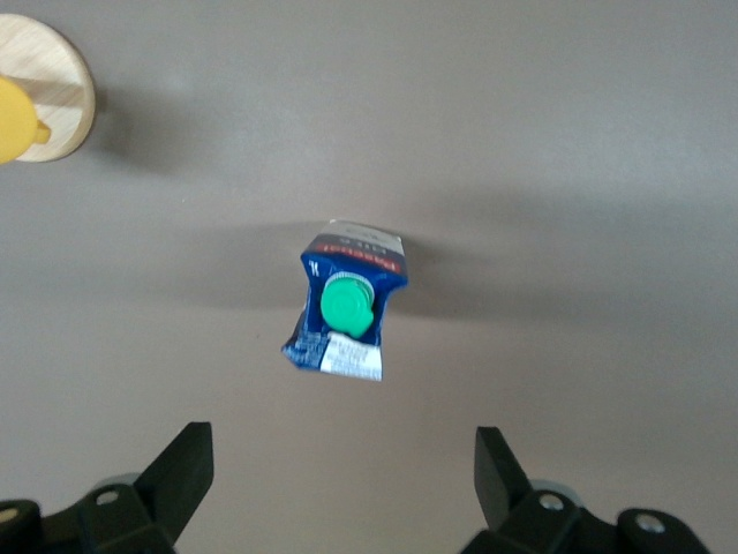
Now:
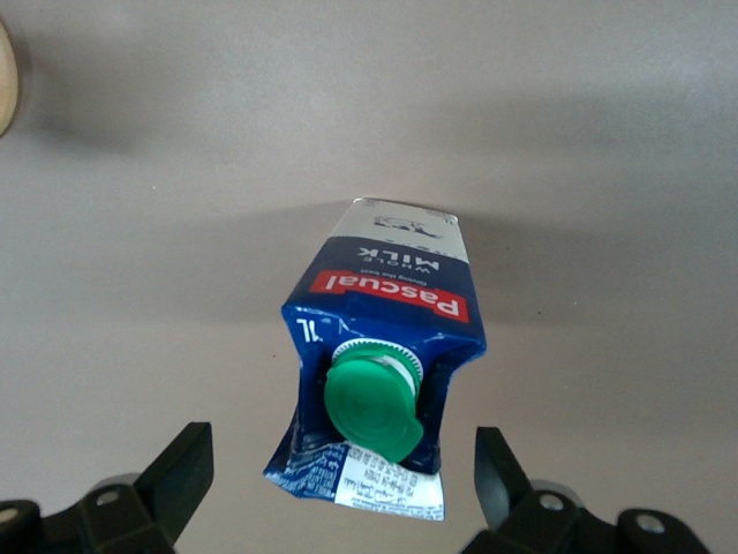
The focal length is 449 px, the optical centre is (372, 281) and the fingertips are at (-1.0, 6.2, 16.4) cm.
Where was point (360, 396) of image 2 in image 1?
[340, 301]
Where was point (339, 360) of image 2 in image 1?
[330, 283]
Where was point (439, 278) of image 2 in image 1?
[385, 255]
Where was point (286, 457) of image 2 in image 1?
[294, 342]
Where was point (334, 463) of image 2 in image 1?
[322, 345]
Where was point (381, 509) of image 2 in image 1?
[347, 372]
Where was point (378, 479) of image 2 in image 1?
[346, 354]
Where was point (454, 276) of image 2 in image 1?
[394, 256]
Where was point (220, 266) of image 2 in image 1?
[225, 262]
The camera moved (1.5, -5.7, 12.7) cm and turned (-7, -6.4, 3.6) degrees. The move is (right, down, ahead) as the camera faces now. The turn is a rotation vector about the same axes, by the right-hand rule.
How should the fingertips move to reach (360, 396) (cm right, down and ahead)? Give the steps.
Match in image 1: (340, 301)
Lens distortion: small
With the camera's turn undone = (340, 301) rotated by (7, 6.4, -3.6) degrees = (390, 246)
Disparity in y = 246 − 396 = -150 px
Pixels from centre = 246 − 281 = -35 px
Depth = (focal length × move down − pixels from centre × move ahead) / disparity = (449 × (-5.7) − (-35) × 12.7) / (-150) = (-2559.3 − (-444.5)) / (-150) = -2114.8 / (-150) = 14.1 cm
Right of the camera = (x − centre x) × depth / focal length = (360 − 372) × 14.1 / 449 = -0.4 cm
Down from the camera = (y − centre y) × depth / focal length = (396 − 281) × 14.1 / 449 = 3.6 cm
Offset = (right, down, depth) − fingertips = (-0.4, 3.6, 14.1) − (-1.0, 6.2, 16.4) = (0.6, -2.6, -2.3) cm
Would closing now pinch that exact spot? no
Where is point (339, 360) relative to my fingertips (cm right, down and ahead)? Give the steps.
Match in image 1: (330, 283)
Lens distortion: small
With the camera's turn undone = (330, 283) rotated by (7, 6.4, -3.6) degrees = (379, 229)
Disparity in y = 229 − 360 = -131 px
Pixels from centre = 229 − 281 = -52 px
Depth = (focal length × move down − pixels from centre × move ahead) / disparity = (449 × (-5.7) − (-52) × 12.7) / (-131) = (-2559.3 − (-660.4)) / (-131) = -1898.9 / (-131) = 14.5 cm
Right of the camera = (x − centre x) × depth / focal length = (339 − 372) × 14.5 / 449 = -1.1 cm
Down from the camera = (y − centre y) × depth / focal length = (360 − 281) × 14.5 / 449 = 2.6 cm
Offset = (right, down, depth) − fingertips = (-1.1, 2.6, 14.5) − (-1.0, 6.2, 16.4) = (-0.1, -3.6, -1.9) cm
Would closing now pinch that exact spot? no
